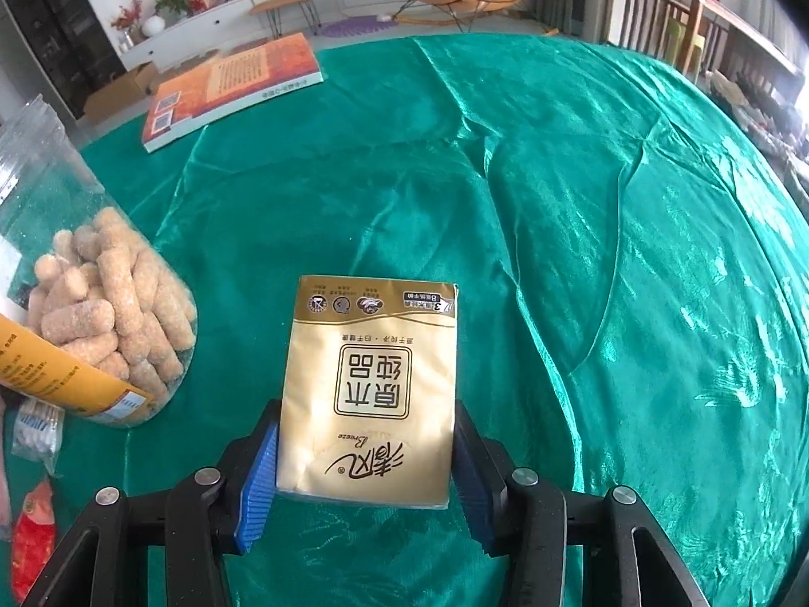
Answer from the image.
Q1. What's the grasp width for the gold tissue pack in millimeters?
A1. 52 millimeters wide.

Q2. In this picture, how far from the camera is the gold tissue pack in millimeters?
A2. Somewhere near 104 millimeters.

